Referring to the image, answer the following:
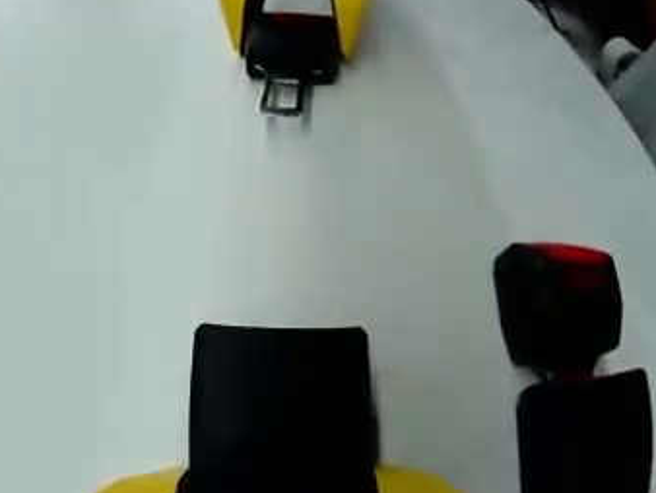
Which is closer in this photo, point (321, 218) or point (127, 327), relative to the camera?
point (127, 327)

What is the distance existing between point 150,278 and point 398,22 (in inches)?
9.73

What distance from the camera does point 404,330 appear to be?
150mm

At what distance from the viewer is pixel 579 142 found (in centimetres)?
22.2

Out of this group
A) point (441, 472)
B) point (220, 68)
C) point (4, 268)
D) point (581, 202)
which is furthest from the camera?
point (220, 68)

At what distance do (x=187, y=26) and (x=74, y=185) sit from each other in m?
0.151

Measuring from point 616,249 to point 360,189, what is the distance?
0.144 metres

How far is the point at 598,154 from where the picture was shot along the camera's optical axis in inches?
8.64

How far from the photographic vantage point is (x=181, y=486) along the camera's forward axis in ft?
0.275

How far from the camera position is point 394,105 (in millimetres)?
215

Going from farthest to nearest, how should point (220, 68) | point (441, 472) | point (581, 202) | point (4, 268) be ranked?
point (220, 68) → point (581, 202) → point (4, 268) → point (441, 472)

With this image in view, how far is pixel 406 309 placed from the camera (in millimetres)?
155

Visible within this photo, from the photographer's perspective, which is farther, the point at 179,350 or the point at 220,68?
the point at 220,68

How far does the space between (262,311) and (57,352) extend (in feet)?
0.277

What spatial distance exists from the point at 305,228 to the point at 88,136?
0.131 m

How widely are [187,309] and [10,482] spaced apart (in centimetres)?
10.3

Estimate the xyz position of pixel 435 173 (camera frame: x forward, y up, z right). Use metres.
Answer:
(0.192, 0.035, 0.052)

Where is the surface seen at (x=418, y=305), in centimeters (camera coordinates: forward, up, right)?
(15.6, -2.3, 3.5)

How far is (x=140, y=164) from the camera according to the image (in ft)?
0.593

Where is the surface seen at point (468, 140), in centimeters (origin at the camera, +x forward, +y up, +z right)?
(20.7, 5.7, 7.6)

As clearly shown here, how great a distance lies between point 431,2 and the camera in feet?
0.971

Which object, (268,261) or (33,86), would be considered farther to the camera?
(33,86)

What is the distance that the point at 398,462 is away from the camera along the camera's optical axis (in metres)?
0.125
